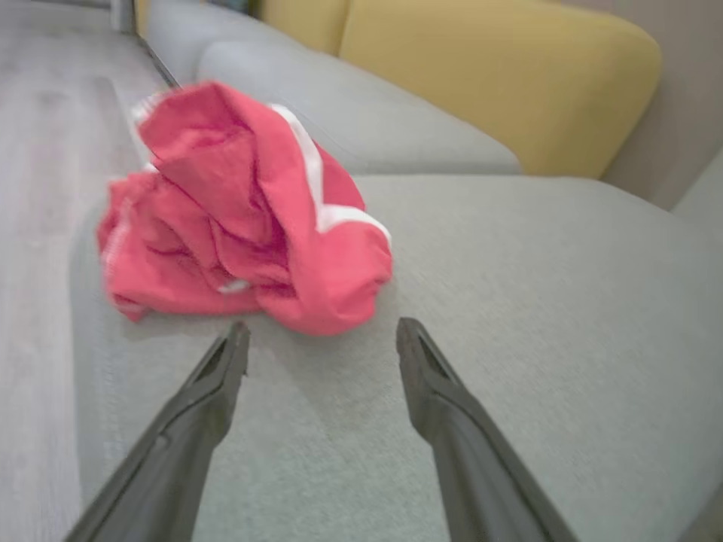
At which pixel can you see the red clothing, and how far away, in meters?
(245, 219), 0.238 meters

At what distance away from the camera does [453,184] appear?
60.8cm

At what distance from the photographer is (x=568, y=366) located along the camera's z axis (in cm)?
33.1

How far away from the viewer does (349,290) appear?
0.713 feet

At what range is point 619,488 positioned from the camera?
10.06 inches

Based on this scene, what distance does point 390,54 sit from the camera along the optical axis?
1.473 metres

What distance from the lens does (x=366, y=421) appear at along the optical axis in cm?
23.5

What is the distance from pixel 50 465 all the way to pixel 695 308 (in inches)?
34.06

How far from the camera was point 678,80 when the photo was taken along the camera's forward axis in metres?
1.106

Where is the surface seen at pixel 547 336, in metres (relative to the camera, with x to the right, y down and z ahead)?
(0.165, 0.059, 0.356)

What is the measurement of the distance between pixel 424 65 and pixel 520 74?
1.251ft

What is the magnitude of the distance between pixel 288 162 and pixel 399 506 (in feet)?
0.669

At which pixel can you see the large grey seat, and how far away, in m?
(554, 315), 0.386 m

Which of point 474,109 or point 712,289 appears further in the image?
point 474,109

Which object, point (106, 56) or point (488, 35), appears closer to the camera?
point (488, 35)

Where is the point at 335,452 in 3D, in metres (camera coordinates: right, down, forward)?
(-0.015, 0.106, 0.217)

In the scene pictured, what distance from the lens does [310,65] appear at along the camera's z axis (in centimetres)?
120.1

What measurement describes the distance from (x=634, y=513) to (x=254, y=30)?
2032 millimetres

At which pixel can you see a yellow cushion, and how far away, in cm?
(479,59), 118.2 cm

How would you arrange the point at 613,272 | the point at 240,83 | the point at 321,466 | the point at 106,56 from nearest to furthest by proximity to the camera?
the point at 321,466, the point at 613,272, the point at 240,83, the point at 106,56
